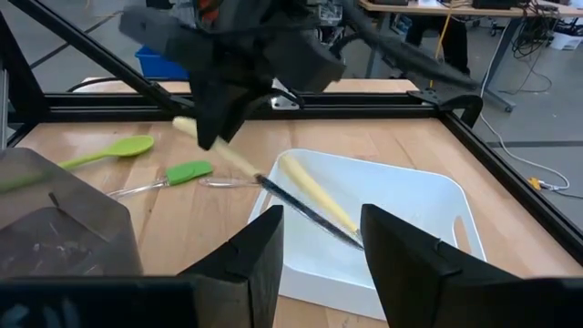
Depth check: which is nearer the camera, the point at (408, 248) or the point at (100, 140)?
the point at (408, 248)
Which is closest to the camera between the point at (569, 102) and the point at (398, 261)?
the point at (398, 261)
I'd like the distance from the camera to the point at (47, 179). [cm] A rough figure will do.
32 cm
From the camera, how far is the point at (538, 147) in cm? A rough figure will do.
204 cm
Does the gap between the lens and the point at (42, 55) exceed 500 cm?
no
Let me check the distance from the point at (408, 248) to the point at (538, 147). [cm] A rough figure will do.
261 cm
